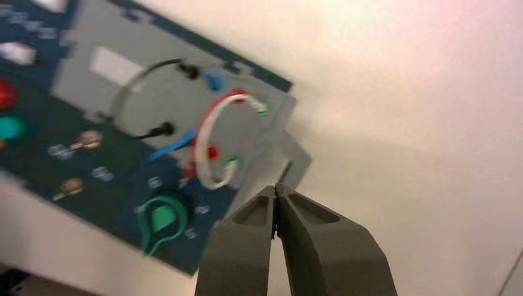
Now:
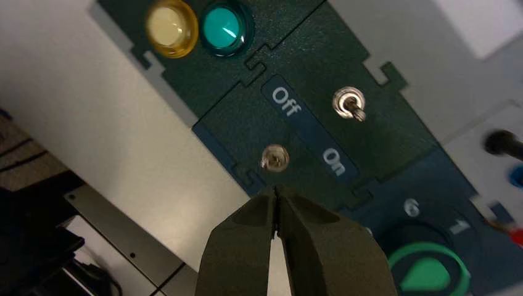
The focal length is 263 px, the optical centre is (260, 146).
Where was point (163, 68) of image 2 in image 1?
out of view
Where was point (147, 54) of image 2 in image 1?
out of view
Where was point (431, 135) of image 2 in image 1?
[138, 138]
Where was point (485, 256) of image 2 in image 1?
[208, 194]
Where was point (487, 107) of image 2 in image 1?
[153, 112]
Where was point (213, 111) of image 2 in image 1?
[24, 174]
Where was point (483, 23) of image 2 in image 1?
[125, 74]
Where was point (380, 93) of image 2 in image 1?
[101, 127]
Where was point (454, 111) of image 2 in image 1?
[141, 121]
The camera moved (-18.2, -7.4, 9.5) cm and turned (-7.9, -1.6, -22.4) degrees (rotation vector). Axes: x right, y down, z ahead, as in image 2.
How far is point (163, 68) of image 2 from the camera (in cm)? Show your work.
Same point in image 1: out of view, so can't triangulate
Depth by eye ≈ 16.2 cm
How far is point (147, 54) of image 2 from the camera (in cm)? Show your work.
Same point in image 1: out of view, so can't triangulate
Depth by eye ≈ 16.2 cm
